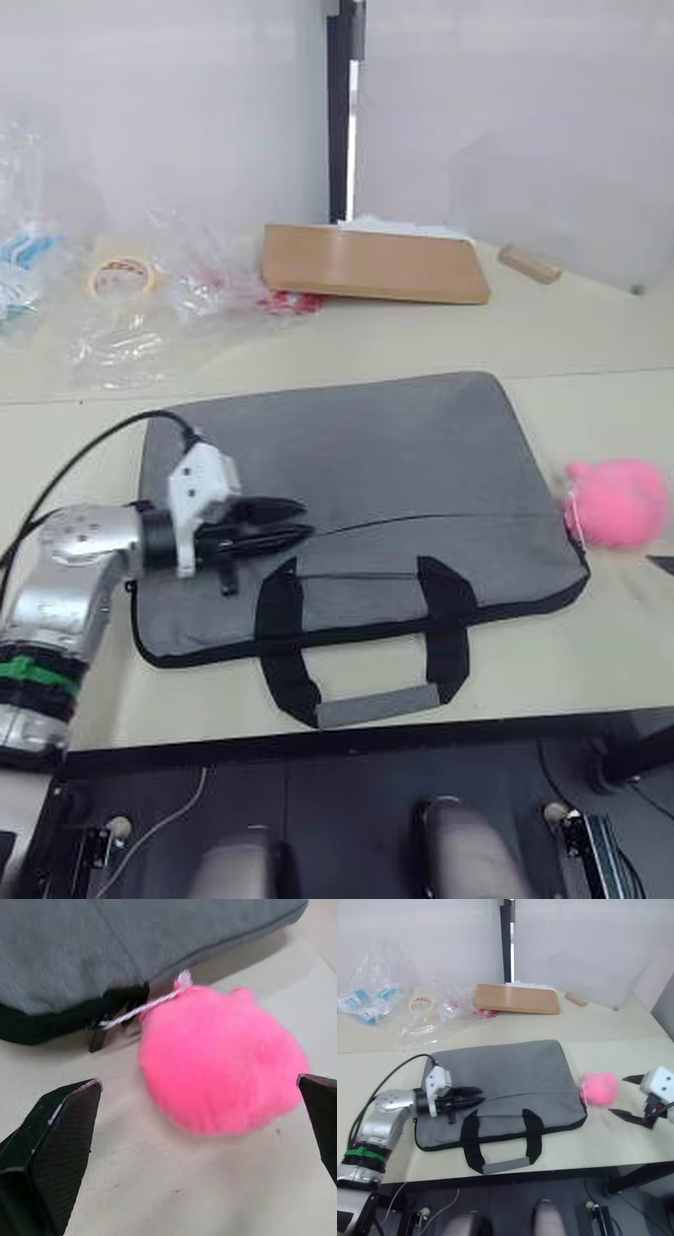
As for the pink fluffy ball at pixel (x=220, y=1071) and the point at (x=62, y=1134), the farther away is the pink fluffy ball at pixel (x=220, y=1071).
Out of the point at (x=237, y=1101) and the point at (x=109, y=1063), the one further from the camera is the point at (x=109, y=1063).
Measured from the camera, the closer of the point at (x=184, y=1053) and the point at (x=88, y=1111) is the point at (x=88, y=1111).
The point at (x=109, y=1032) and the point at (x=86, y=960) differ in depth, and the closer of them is the point at (x=86, y=960).
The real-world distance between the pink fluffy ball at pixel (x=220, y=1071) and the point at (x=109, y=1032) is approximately 7.1 centimetres.
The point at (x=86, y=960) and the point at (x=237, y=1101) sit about 10.0 centimetres from each other.
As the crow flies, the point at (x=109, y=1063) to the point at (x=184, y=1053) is 4.6 centimetres.
